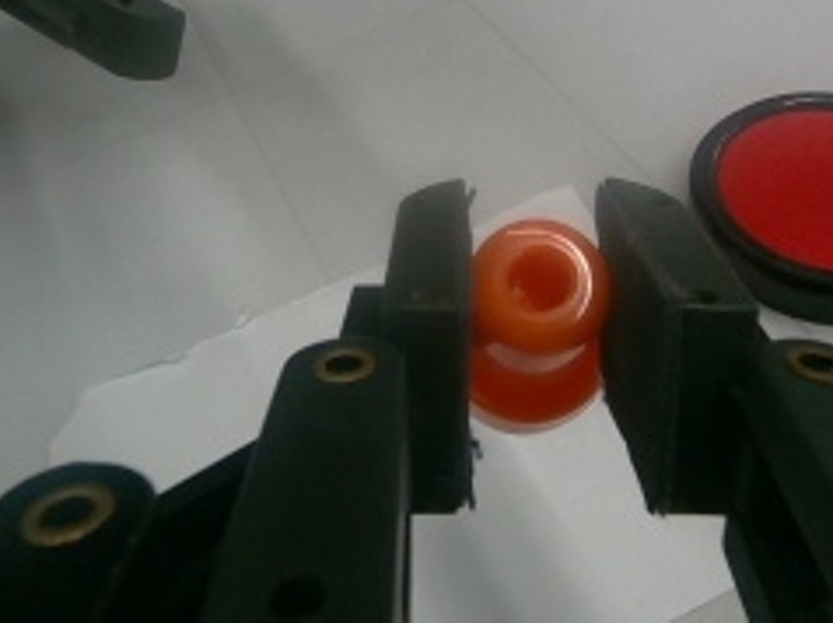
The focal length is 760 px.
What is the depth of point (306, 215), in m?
0.223
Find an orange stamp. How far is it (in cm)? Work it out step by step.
Pixel: (533, 316)
Edge pixels: (536, 430), (544, 220)
Apparent size = √((544 - 536)² + (430 - 220)²) = 210 px
Real size ≈ 2.7 cm
Distance = focal length · real size / apparent size = 760 · 2.7 / 210 = 9.8 cm
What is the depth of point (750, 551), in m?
0.071
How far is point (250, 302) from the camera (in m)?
0.205
